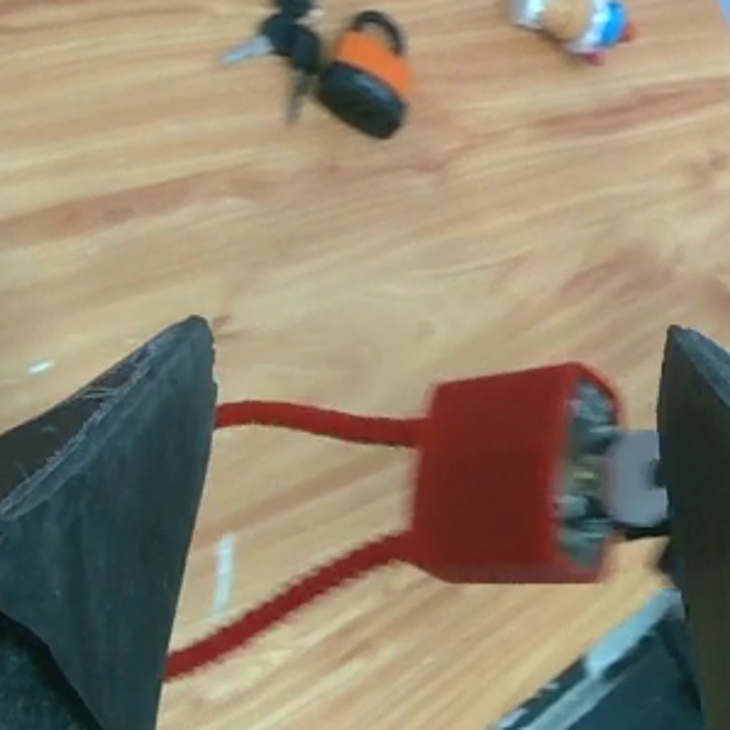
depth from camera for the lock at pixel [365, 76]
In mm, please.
520 millimetres
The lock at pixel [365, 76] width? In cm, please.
4 centimetres
